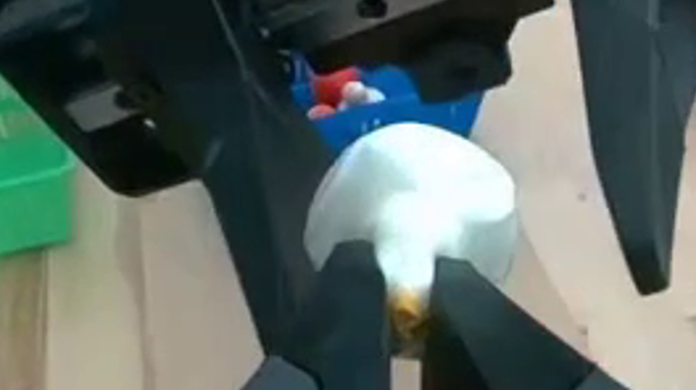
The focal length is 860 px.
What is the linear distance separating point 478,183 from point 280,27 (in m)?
0.079

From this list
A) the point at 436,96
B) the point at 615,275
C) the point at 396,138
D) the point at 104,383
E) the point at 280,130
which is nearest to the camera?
the point at 396,138

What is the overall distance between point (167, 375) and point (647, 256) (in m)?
0.302

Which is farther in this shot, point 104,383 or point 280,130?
point 104,383

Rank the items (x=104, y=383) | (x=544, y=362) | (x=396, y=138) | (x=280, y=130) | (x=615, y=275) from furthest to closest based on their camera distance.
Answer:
(x=615, y=275), (x=104, y=383), (x=280, y=130), (x=396, y=138), (x=544, y=362)

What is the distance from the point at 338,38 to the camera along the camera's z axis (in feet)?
0.598

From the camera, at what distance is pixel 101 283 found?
0.418m

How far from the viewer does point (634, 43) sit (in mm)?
121

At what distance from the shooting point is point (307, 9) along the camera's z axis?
0.177 m

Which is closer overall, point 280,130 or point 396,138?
point 396,138

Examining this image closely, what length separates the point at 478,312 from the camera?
0.287 feet

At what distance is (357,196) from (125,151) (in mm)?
109

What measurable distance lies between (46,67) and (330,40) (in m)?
0.064

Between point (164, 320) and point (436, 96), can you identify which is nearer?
point (436, 96)

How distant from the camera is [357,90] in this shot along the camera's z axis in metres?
0.453

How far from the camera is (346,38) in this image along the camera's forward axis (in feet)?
0.608

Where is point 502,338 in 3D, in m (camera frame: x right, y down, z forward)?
(0.014, 0.013, 0.081)

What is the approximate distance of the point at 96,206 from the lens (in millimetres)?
455

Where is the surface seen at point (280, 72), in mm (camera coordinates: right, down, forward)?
(-14, -26, 177)

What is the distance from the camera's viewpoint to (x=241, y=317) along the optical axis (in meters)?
0.398

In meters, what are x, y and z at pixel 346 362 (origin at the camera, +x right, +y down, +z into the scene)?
(0.000, 0.014, 0.075)

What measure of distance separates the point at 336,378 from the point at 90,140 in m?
0.144

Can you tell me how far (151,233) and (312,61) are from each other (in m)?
0.269
